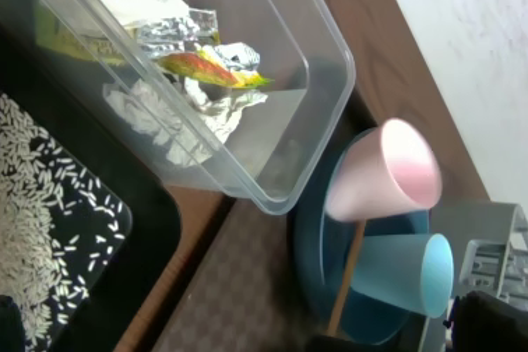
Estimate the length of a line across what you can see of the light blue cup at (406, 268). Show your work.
True size ~ 6.8 cm
Opposite edges: (395, 304), (418, 234)
Size in the image = sqrt((418 - 395)**2 + (304 - 234)**2) = 74 px
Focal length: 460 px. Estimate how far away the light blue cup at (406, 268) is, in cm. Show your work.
Distance = focal length * true size / size in the image = 460 * 6.8 / 74 = 42.3 cm
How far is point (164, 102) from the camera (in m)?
0.219
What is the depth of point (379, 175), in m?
0.361
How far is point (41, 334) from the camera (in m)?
0.255
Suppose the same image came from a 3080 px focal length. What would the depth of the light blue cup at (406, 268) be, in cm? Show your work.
Distance = focal length * true size / size in the image = 3080 * 6.8 / 74 = 283.0 cm
